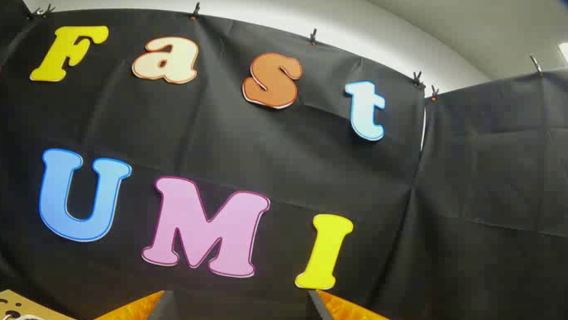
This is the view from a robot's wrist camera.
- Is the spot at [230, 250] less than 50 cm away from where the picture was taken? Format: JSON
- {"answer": false}
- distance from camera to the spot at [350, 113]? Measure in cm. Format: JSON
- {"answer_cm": 101}
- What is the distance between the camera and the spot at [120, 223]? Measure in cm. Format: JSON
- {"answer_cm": 68}
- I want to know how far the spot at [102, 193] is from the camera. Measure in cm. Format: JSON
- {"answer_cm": 67}
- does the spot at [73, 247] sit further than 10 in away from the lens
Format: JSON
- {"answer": true}
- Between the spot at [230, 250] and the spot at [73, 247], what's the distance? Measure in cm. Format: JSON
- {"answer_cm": 52}
